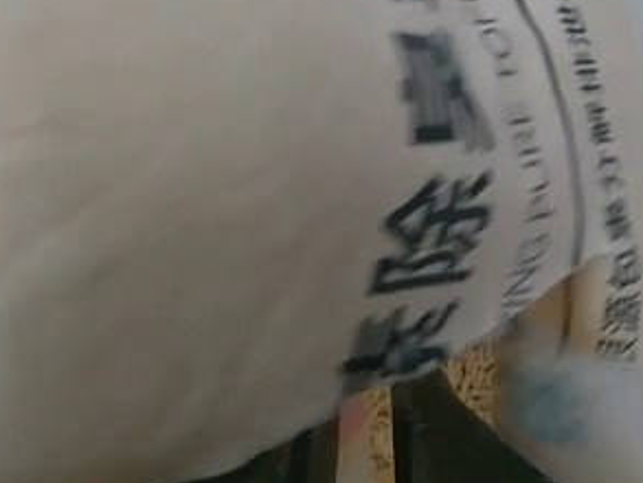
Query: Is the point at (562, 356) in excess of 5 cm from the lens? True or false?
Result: true
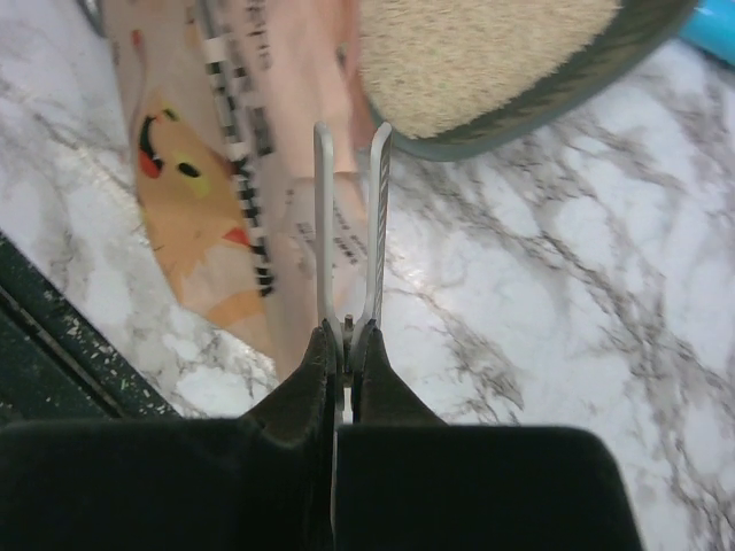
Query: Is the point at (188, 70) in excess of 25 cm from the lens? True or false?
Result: false
